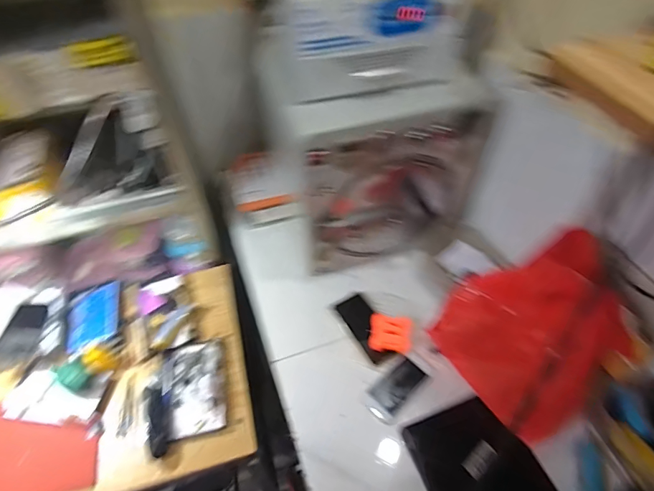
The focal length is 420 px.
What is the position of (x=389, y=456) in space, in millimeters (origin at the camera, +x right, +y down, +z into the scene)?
(102, 344, 678)

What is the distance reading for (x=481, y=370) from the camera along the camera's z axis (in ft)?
2.427

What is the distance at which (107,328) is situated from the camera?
0.885m

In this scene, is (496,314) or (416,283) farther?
(416,283)

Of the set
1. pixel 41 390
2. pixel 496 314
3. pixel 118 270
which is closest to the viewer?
pixel 496 314

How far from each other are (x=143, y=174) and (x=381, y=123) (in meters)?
0.515

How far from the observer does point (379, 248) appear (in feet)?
2.864

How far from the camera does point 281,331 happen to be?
2.735ft

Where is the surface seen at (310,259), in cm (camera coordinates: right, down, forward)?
(-3.5, 2.9, 86.4)

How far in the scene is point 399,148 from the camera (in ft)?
2.255

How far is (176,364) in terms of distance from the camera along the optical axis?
0.859 metres

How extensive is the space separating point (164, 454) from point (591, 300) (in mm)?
761

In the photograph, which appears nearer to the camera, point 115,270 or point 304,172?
point 304,172

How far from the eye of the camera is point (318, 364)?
0.776 meters

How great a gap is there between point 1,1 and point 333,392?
0.866 m

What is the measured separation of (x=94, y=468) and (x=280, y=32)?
0.864 m

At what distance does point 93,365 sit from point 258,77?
0.669 m

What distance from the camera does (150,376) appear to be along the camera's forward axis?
842 mm

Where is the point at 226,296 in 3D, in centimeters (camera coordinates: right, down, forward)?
(-23.8, 12.1, 98.1)

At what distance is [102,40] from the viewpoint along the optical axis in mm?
648

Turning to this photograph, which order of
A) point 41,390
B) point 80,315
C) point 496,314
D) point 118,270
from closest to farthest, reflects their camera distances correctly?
point 496,314, point 41,390, point 80,315, point 118,270

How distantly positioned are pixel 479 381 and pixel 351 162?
1.471 ft

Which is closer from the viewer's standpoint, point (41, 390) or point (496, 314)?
point (496, 314)
